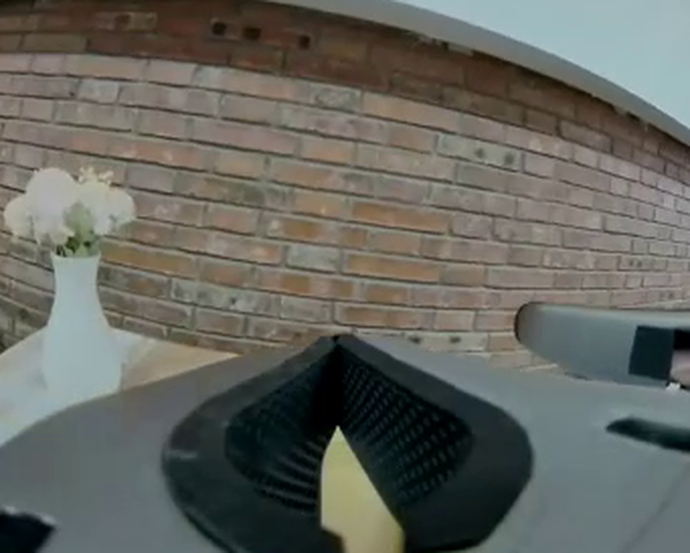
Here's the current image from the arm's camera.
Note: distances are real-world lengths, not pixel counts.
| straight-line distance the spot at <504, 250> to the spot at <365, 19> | 66.4 cm |
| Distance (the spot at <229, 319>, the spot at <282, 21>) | 69.1 cm |
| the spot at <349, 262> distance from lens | 69.2 cm |
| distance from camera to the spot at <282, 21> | 50.4 cm |
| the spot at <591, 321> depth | 14.2 cm |
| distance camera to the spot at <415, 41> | 55.8 cm |
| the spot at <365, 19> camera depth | 52.6 cm |
